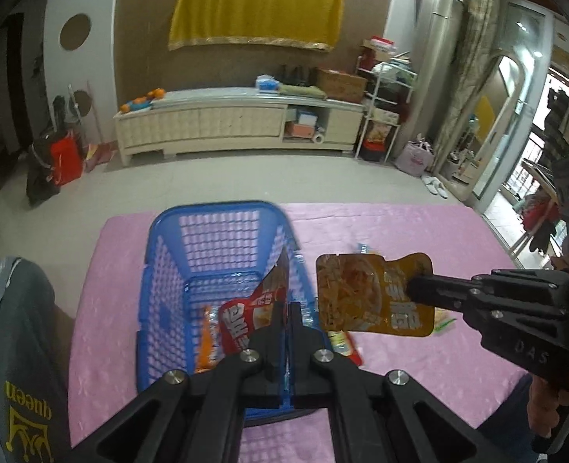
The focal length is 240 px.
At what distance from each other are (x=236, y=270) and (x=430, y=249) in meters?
0.445

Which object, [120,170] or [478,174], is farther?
[478,174]

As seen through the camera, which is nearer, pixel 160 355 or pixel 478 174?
pixel 160 355

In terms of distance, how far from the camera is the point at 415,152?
164.4cm

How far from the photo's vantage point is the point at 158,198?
45.70 inches

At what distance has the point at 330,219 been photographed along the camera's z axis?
1.710 ft

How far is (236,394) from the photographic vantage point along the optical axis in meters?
0.057

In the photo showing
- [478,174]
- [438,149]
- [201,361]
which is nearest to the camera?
[201,361]

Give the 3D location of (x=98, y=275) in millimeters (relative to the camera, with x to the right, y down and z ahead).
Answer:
(-338, 74, 336)

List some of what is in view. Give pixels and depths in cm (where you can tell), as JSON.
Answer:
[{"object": "red packet", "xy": [252, 315]}, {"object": "blue basket", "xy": [218, 232], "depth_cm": 33.5}]

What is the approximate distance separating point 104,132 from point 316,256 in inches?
77.25

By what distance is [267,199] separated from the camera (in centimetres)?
126.4

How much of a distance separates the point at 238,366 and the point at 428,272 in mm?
124

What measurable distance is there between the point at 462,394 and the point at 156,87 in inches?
84.36

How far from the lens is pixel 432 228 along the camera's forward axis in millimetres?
560

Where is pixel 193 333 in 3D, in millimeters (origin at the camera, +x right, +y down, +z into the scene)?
(-130, 143, 302)

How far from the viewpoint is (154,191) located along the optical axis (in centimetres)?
120.0

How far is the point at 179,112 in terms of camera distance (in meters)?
1.246
